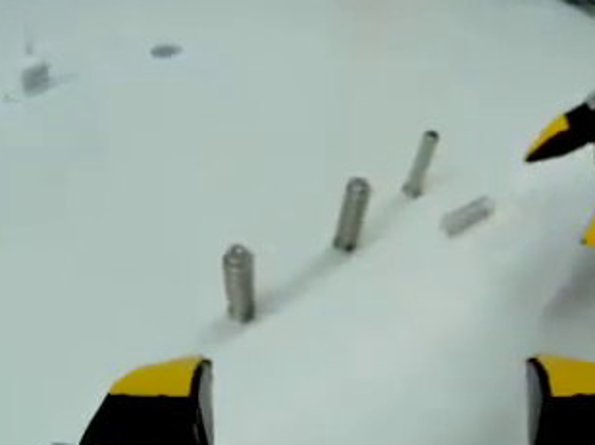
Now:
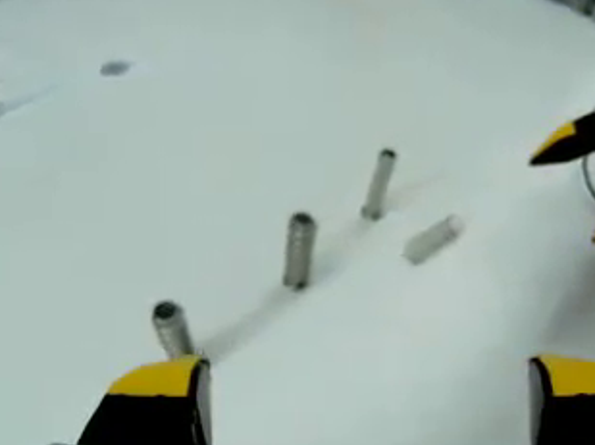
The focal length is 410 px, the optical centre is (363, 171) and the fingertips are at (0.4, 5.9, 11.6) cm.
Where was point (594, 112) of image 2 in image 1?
[585, 104]
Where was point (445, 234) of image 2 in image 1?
[476, 212]
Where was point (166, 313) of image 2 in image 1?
[235, 259]
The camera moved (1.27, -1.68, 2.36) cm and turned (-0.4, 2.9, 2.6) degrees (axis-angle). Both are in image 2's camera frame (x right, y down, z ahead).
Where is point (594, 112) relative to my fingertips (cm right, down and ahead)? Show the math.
Same point in image 1: (585, 104)
Lens distortion: too large to triangulate
Depth ≈ 28.6 cm
Right of the camera ≈ 18.3 cm
Down from the camera ≈ -4.7 cm
From the fingertips = (right, down, depth) - fingertips = (18.3, -4.7, 28.6) - (0.4, 5.9, 11.6) = (17.9, -10.6, 17.0) cm
Between the fingers? no
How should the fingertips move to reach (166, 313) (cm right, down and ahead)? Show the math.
Same point in image 1: (235, 259)
Lens distortion: too large to triangulate
Depth ≈ 15.7 cm
Right of the camera ≈ -8.6 cm
Down from the camera ≈ 6.2 cm
From the fingertips = (right, down, depth) - fingertips = (-8.6, 6.2, 15.7) - (0.4, 5.9, 11.6) = (-9.0, 0.3, 4.1) cm
Between the fingers? no
